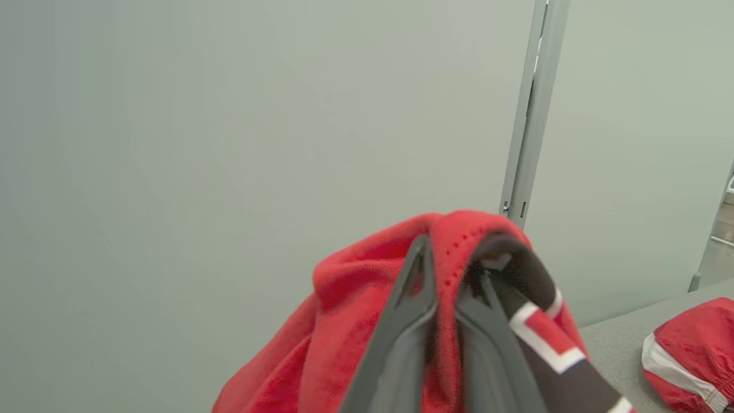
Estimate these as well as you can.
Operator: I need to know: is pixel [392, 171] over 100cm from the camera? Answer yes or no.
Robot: no
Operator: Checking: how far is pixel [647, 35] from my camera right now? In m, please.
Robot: 0.796m
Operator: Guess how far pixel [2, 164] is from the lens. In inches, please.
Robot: 17.4in
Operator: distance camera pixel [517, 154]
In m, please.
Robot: 0.747m
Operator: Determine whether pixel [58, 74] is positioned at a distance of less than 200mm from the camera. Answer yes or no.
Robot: no
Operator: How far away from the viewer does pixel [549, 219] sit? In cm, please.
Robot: 82.6cm
